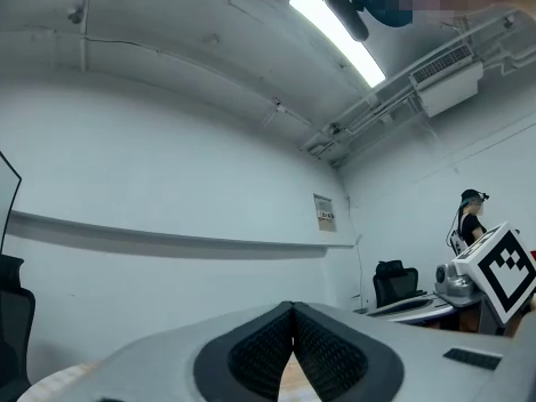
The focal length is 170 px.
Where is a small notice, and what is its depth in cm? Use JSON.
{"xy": [324, 212], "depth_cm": 231.7}
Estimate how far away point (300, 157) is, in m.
2.421
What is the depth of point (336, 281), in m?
2.123
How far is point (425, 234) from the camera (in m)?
1.860
